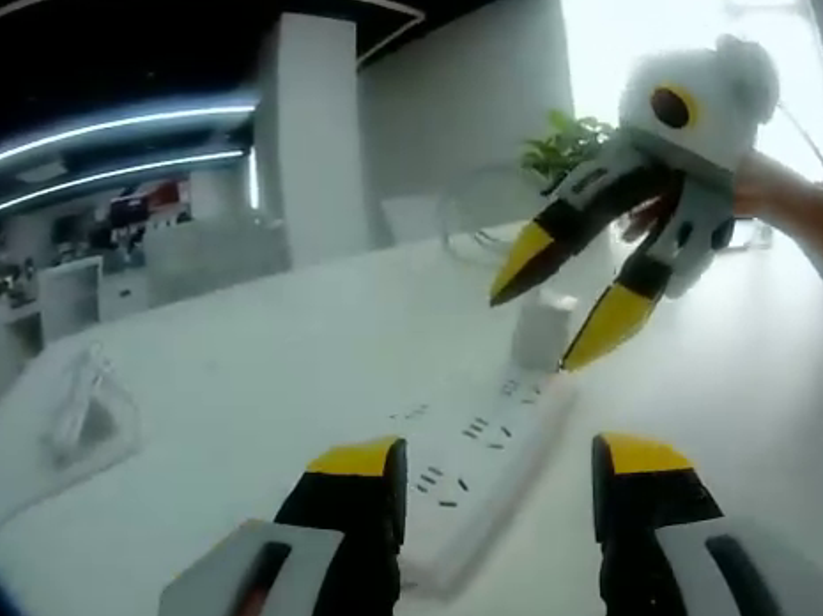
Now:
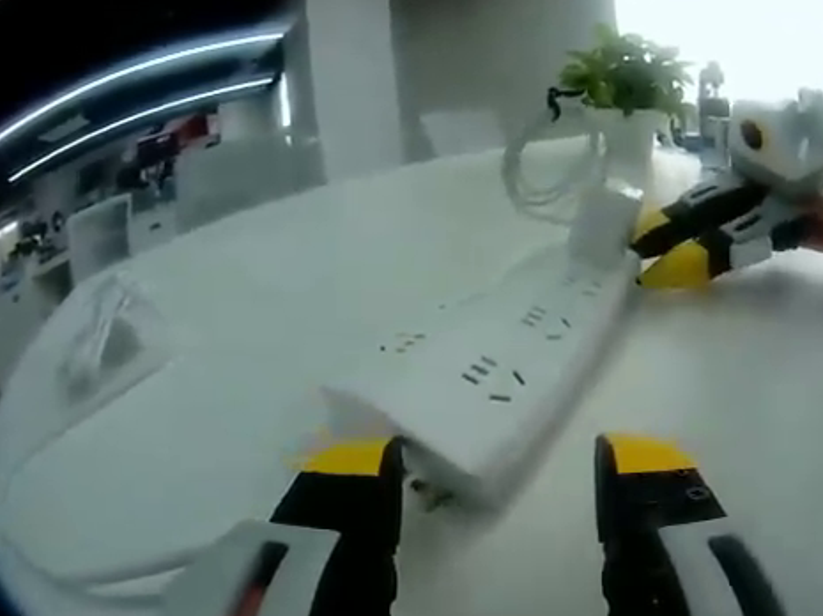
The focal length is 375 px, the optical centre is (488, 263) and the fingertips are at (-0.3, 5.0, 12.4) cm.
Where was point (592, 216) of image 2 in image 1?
[532, 327]
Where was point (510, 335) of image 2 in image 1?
[455, 445]
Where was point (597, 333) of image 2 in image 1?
[535, 441]
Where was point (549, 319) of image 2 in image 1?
[491, 429]
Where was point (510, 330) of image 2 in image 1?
[455, 440]
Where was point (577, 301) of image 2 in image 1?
[518, 410]
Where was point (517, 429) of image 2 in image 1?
[464, 533]
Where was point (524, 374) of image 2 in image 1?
[468, 482]
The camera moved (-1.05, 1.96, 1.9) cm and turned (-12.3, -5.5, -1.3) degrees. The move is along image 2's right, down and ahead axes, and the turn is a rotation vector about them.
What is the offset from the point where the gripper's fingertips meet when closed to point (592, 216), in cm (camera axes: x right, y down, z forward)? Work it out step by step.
In image 1: (532, 327)
Lens distortion: small
Without the rotation = (532, 327) rotated by (12.3, 5.5, 1.3) degrees = (568, 248)
Shift in y = 248 - 216 = 32 px
Pixels from centre = 248 - 263 = -15 px
Depth = (focal length * move down - pixels from centre * move ahead) / shift = (375 * 1.96 - (-15) * 1.9) / 32 = (735 - (-28.5)) / 32 = 763.5 / 32 = 23.9 cm
Right of the camera ≈ 6.8 cm
Down from the camera ≈ -3.1 cm
From the fingertips = (right, down, depth) - fingertips = (6.8, -3.1, 23.9) - (-0.3, 5.0, 12.4) = (7.1, -8.1, 11.5) cm
Between the fingers? no
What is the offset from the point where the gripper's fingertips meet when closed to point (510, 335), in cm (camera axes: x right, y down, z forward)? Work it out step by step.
In image 1: (455, 445)
Lens distortion: too large to triangulate
Estimated depth ≈ 17.3 cm
Right of the camera = (x - centre x) * depth / focal length = (510 - 488) * 17.3 / 375 = 1.0 cm
Down from the camera = (y - centre y) * depth / focal length = (335 - 263) * 17.3 / 375 = 3.3 cm
From the fingertips = (right, down, depth) - fingertips = (1.0, 3.3, 17.3) - (-0.3, 5.0, 12.4) = (1.3, -1.7, 4.9) cm
Between the fingers? no
